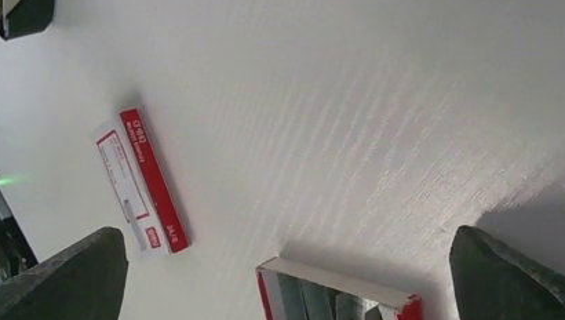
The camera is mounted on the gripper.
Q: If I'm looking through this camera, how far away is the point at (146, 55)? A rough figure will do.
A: ~25 centimetres
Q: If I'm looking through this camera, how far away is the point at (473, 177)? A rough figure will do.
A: ~14 centimetres
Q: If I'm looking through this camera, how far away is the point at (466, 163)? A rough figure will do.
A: ~14 centimetres
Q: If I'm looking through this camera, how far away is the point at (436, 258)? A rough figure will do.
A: ~16 centimetres
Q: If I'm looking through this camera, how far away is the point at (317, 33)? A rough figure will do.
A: ~17 centimetres
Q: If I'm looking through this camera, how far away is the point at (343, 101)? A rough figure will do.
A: ~17 centimetres
